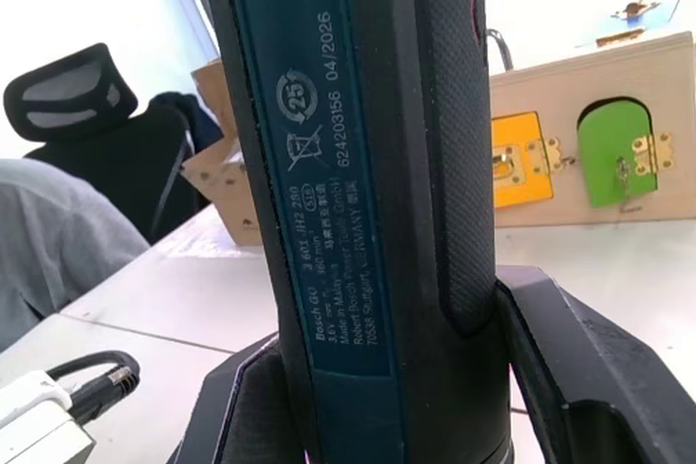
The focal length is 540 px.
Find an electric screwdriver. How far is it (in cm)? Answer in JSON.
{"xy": [358, 69], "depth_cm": 5.9}
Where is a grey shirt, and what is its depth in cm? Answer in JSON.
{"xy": [42, 238], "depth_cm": 83.0}
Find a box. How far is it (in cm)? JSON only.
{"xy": [217, 171], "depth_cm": 58.6}
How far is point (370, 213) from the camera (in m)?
0.07
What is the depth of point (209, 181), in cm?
59.4
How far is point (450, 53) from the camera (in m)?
0.06
